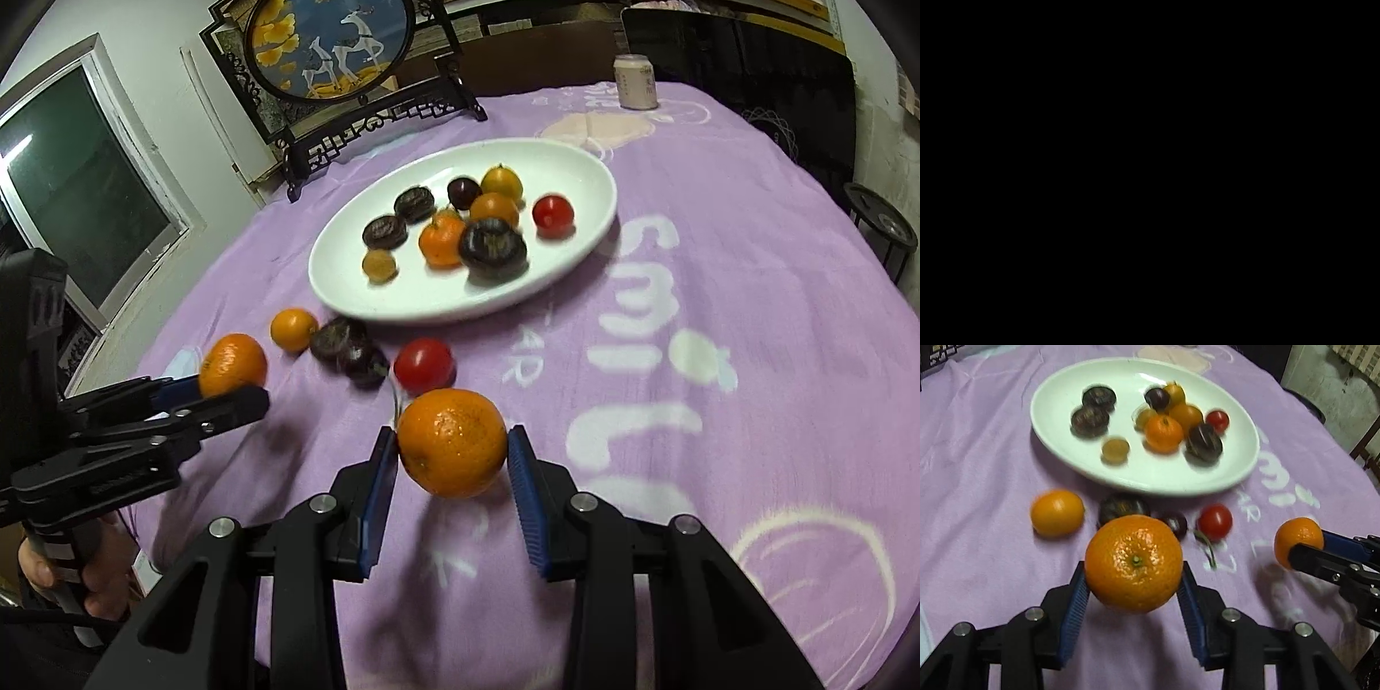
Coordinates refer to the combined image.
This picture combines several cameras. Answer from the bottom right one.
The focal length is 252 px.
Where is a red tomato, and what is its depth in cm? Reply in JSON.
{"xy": [1214, 521], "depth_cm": 18.7}
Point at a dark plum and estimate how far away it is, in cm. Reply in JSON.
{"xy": [1123, 507], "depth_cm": 18.6}
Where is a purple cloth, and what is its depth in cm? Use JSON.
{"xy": [941, 473], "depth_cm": 20.2}
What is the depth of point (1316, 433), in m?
0.35
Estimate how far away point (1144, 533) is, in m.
0.10
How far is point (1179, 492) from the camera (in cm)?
18.4
